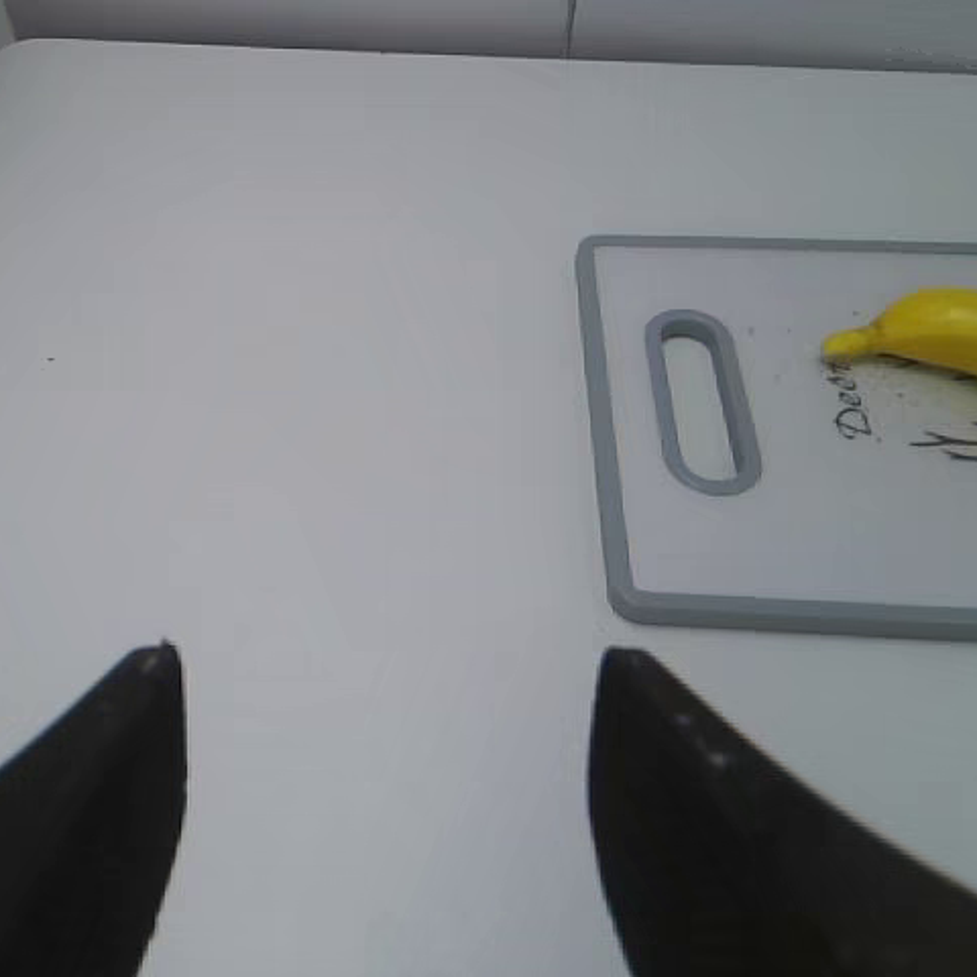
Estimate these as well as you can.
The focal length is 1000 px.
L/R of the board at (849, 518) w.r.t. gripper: right
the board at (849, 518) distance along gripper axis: 26.7 centimeters
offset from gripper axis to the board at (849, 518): right 18.7 centimeters, down 8.9 centimeters
